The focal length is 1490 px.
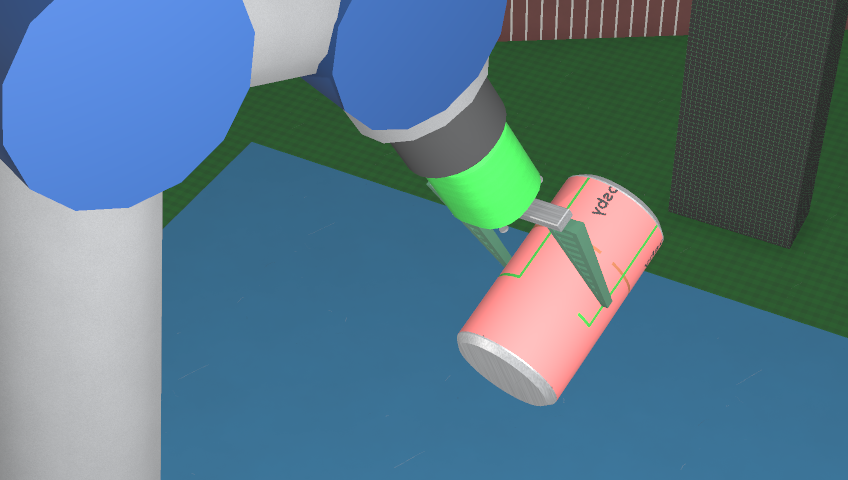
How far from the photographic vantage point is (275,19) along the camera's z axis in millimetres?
576

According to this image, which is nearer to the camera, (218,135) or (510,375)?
(218,135)

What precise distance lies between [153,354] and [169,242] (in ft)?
2.763

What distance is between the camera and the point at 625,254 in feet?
2.704

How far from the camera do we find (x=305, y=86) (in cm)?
298.9

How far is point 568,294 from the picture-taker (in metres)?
0.809

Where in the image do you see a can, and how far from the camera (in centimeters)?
[552,296], 80.7 centimeters

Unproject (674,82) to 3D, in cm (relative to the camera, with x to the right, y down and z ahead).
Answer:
(50.2, -31.5, 297.4)

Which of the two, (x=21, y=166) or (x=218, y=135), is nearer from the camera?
(x=21, y=166)

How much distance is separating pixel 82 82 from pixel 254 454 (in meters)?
0.783

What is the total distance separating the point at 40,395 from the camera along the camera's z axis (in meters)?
0.588

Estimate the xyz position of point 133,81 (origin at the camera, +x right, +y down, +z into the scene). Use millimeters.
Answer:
(-98, -53, 501)

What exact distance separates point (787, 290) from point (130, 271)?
2075 millimetres

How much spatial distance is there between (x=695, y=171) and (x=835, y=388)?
1.334m

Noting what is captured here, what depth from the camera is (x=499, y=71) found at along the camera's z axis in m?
3.015

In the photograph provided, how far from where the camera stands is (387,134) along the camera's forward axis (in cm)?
70.0

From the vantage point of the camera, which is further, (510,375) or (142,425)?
(510,375)

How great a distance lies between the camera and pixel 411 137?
2.285ft
